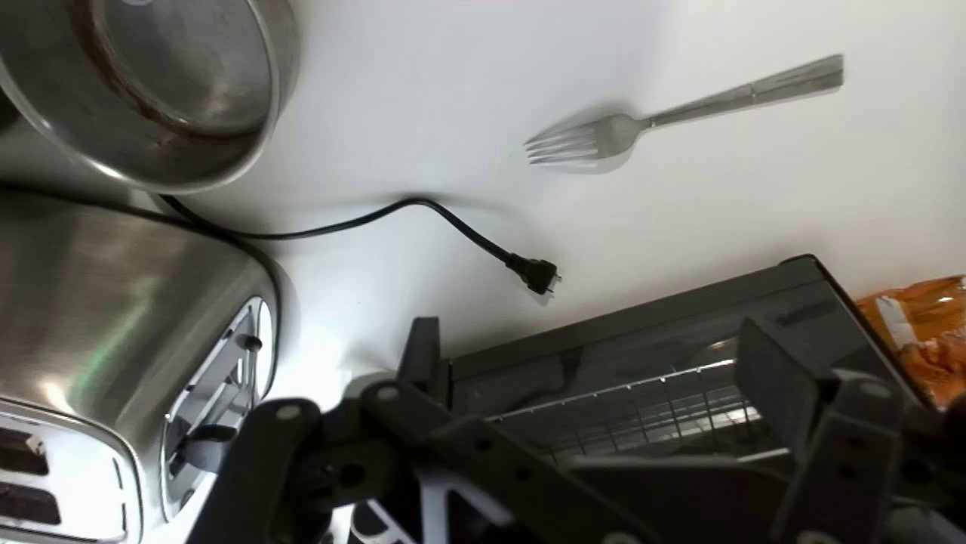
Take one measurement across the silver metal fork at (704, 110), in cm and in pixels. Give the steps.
True size ~ 21.2 cm
Edge pixels: (528, 158), (843, 74)
Size in the image = sqrt((843 - 528)**2 + (158 - 74)**2) = 326 px
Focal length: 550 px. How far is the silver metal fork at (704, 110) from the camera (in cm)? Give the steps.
Depth = focal length * true size / size in the image = 550 * 21.2 / 326 = 35.8 cm
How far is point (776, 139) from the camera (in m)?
0.388
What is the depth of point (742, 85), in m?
0.368
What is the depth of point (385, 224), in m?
0.437
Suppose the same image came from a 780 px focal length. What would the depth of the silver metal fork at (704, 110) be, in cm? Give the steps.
Depth = focal length * true size / size in the image = 780 * 21.2 / 326 = 50.7 cm
